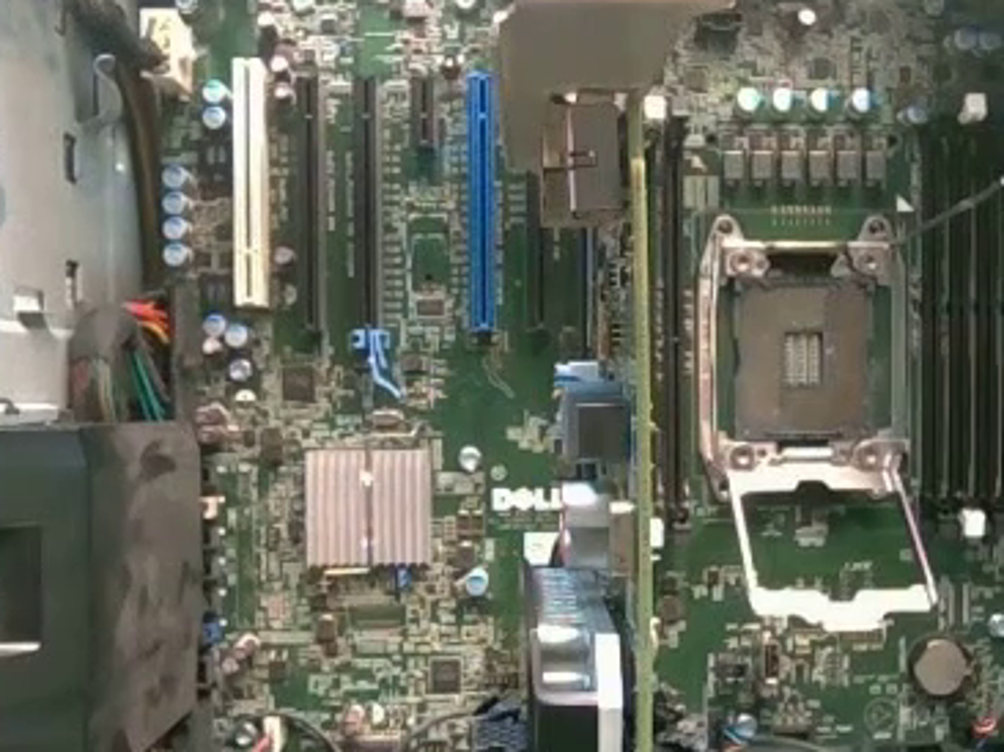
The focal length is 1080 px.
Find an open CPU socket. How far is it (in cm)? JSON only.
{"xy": [805, 352], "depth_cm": 39.3}
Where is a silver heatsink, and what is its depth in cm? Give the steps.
Pixel: (368, 506)
Edge pixels: (306, 509), (433, 504)
Size in pixels = √((433 - 306)² + (509 - 504)²) = 127 px
True size ≈ 4.5 cm
Distance = focal length · true size / size in pixels = 1080 · 4.5 / 127 = 38.3 cm
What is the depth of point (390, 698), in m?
0.39
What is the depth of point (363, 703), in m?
0.39
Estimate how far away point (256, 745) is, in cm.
39.0
